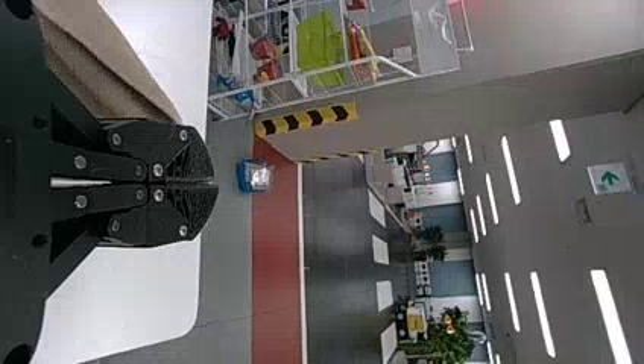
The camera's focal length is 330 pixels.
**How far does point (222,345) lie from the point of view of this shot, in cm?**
184cm.

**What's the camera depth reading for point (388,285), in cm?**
775cm.

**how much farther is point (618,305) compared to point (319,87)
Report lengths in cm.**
113cm.

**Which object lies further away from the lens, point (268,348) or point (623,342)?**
Point (623,342).

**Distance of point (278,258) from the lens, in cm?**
264cm.

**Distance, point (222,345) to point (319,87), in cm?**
155cm.

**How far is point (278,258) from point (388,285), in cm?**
574cm.

